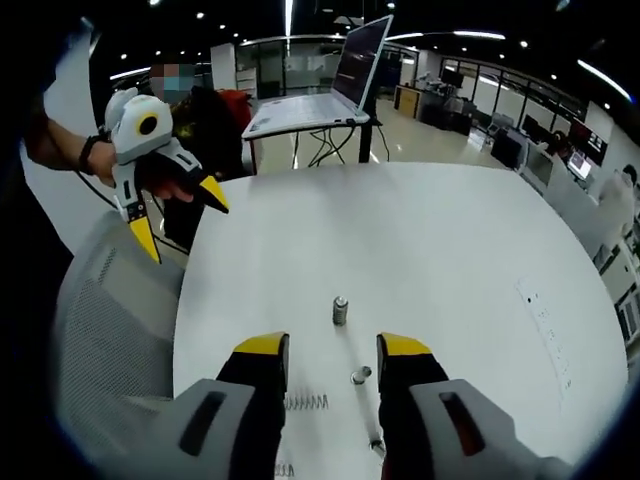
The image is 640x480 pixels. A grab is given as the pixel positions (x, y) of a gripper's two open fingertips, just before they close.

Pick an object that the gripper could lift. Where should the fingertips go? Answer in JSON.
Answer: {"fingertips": [[321, 309], [357, 317]]}

